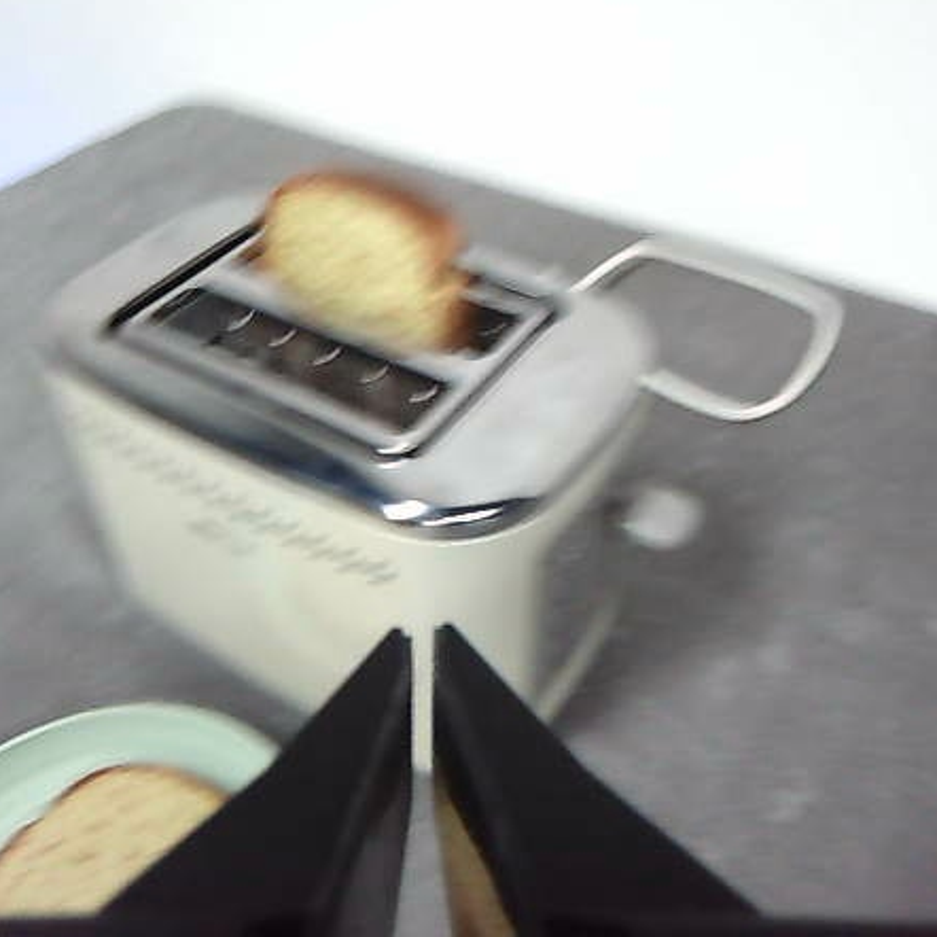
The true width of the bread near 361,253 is 6.5 cm.
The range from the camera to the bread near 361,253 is 40.2 cm.
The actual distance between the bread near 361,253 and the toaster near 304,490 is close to 11.6 cm.
